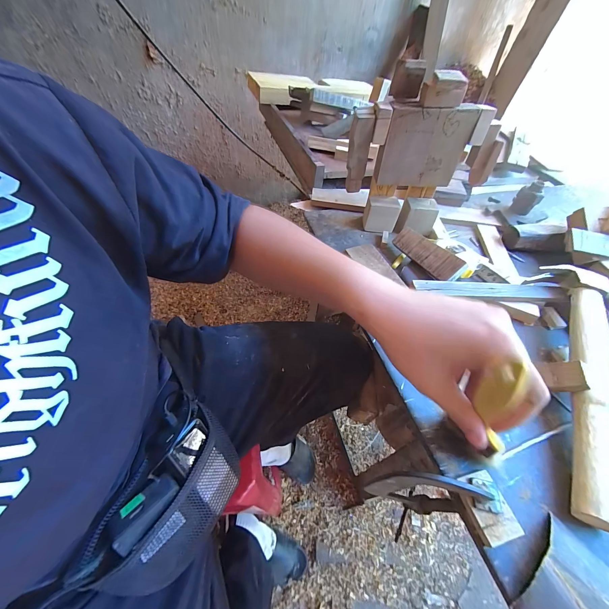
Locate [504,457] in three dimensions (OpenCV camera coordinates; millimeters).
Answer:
(188, 143, 254)

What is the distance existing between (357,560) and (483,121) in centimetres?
100.2

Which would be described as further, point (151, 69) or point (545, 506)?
point (151, 69)

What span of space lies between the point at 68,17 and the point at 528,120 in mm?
1600

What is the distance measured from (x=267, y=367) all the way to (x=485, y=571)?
886mm

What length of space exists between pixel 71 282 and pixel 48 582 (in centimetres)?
33.2

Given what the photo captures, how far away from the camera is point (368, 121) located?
351 mm

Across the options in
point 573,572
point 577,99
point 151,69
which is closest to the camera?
point 573,572

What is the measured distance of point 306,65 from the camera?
95.3cm

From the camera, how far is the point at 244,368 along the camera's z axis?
0.457m

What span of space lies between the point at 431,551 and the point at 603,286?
0.830 m

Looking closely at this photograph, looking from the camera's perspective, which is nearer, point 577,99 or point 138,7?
point 138,7

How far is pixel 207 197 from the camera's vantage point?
28.2cm

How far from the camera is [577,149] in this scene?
124.5 cm

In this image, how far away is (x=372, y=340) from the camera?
33.0cm

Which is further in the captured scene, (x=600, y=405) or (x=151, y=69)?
(x=151, y=69)

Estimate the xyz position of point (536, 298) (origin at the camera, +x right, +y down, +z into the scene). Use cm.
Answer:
(31.0, -0.8, 36.2)

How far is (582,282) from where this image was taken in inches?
13.56

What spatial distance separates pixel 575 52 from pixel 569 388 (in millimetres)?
1350

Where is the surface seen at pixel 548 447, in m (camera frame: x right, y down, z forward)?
(0.239, 0.140, 0.264)

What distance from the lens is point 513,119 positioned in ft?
3.540

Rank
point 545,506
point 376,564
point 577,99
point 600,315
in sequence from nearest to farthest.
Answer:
1. point 545,506
2. point 600,315
3. point 376,564
4. point 577,99

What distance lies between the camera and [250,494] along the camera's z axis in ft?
1.622
